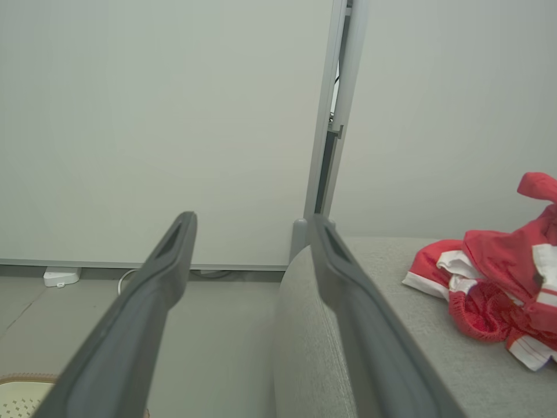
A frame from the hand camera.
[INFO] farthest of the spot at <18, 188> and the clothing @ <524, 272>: the spot at <18, 188>
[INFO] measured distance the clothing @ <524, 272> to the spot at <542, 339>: 63 mm
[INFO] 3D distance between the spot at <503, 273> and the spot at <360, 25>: 564 mm
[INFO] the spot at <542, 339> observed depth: 271 mm
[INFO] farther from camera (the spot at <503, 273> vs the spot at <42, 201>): the spot at <42, 201>
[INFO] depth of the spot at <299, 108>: 679 mm
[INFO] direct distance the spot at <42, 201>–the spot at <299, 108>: 714 mm
